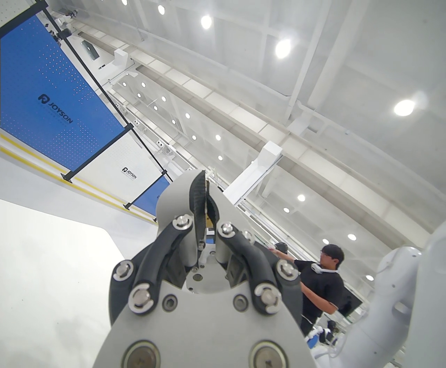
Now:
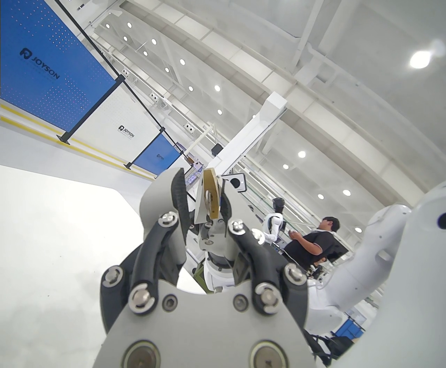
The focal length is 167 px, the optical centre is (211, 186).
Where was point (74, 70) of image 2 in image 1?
[87, 117]
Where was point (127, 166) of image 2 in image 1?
[125, 206]
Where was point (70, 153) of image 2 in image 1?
[71, 192]
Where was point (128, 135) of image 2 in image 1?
[131, 176]
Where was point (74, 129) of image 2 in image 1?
[78, 169]
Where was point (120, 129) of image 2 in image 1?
[123, 170]
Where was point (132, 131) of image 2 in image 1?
[135, 173]
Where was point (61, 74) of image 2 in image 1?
[75, 119]
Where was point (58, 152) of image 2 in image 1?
[59, 190]
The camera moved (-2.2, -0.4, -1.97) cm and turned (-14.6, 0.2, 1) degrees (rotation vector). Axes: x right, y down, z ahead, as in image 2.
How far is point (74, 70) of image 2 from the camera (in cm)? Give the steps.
Same point in image 1: (87, 117)
Lens distortion: too large to triangulate
Estimated depth ≈ 159.3 cm
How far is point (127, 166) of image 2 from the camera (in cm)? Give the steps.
Same point in image 1: (125, 206)
Lens distortion: small
Without the rotation = (125, 206) rotated by (14.6, -0.2, -1) degrees = (124, 165)
Shift in x = 124 - 127 = -3 px, too small to triangulate
Estimated depth ≈ 332.9 cm
